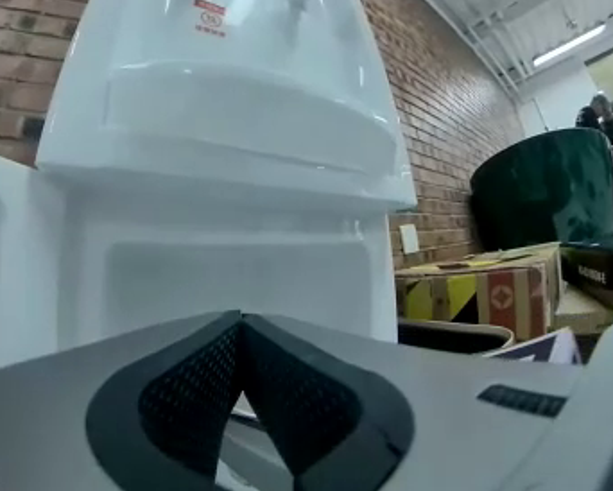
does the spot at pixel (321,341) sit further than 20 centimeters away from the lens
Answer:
nope
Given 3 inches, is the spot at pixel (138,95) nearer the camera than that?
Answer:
nope
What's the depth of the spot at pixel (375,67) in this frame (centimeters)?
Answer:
It's 26.9 centimeters away.
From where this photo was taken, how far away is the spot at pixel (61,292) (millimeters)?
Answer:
The depth is 111 millimeters.
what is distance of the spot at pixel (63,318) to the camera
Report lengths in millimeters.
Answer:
Roughly 112 millimeters from the viewpoint.
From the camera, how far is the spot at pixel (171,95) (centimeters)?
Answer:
I'd estimate 11.9 centimeters.
